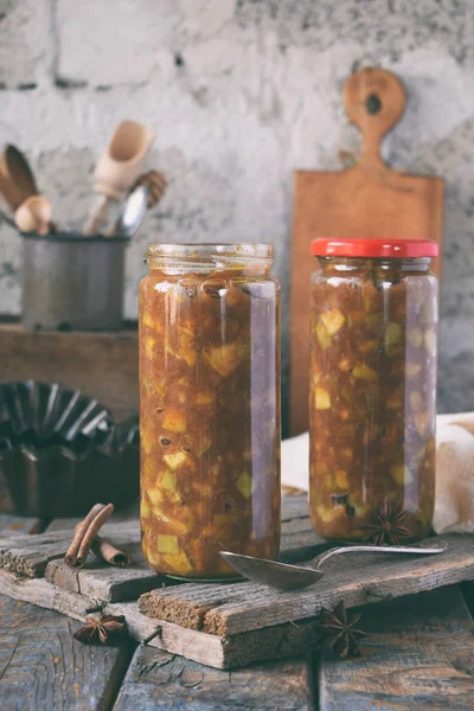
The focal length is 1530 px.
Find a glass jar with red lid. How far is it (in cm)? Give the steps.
Pixel: (373, 389)
Edge pixels: (371, 540), (373, 239)
Apparent size = √((373 − 371)² + (540 − 239)²) = 301 px
Real size ≈ 16.2 cm
Depth = focal length × real size / apparent size = 1530 × 16.2 / 301 = 82.3 cm
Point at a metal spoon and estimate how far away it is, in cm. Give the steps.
Pixel: (313, 572)
Edge pixels: (230, 565), (446, 546)
Apparent size = √((446 − 230)² + (565 − 546)²) = 217 px
Real size ≈ 10.6 cm
Depth = focal length × real size / apparent size = 1530 × 10.6 / 217 = 74.7 cm
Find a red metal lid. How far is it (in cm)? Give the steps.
Pixel: (375, 248)
Edge pixels: (312, 248), (437, 248)
Apparent size = 437 − 312 = 125 px
Real size ≈ 6.6 cm
Depth = focal length × real size / apparent size = 1530 × 6.6 / 125 = 80.8 cm
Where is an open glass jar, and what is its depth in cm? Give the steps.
Pixel: (209, 405)
Edge pixels: (206, 578), (211, 244)
Apparent size = √((211 − 206)² + (578 − 244)²) = 334 px
Real size ≈ 16.8 cm
Depth = focal length × real size / apparent size = 1530 × 16.8 / 334 = 77.0 cm
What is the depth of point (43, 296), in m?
1.171
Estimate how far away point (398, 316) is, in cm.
81.4
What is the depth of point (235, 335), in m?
0.761
